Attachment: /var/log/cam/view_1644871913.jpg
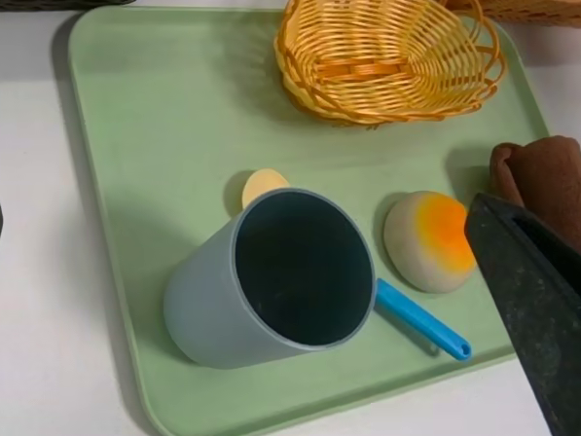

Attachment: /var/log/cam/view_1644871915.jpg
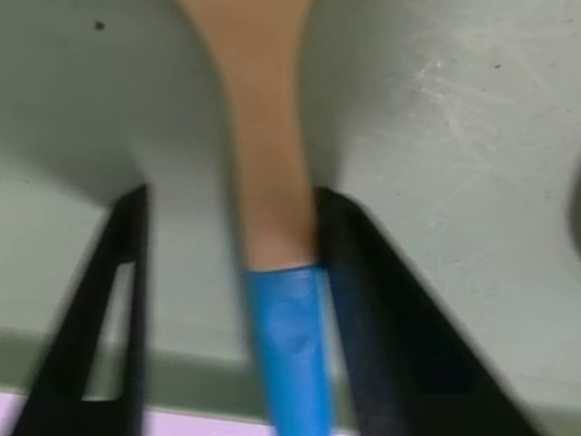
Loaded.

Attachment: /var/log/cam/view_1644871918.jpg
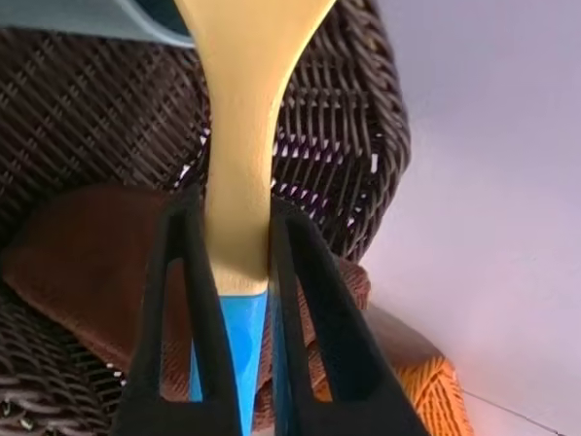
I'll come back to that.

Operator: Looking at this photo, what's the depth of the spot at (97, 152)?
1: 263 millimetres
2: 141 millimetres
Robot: 1
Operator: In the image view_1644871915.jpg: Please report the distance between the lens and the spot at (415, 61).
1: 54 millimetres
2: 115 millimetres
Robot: 2
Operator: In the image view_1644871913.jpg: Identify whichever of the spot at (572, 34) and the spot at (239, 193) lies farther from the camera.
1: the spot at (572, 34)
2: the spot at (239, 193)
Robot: 1
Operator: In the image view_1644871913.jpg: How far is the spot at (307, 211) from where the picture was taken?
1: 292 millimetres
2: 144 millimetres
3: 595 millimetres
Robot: 1
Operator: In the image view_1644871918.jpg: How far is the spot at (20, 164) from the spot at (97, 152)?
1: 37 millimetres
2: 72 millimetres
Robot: 1
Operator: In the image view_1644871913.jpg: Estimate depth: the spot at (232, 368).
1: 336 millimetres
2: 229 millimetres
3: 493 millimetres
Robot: 1
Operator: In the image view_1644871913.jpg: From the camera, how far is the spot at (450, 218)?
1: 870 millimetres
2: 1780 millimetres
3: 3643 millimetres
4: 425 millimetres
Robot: 4
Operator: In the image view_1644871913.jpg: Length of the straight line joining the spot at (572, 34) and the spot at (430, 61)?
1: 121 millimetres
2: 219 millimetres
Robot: 2
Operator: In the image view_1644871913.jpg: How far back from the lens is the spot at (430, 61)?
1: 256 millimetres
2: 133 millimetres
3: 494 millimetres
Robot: 3
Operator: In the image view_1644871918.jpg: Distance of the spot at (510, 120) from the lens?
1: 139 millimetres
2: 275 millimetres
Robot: 2
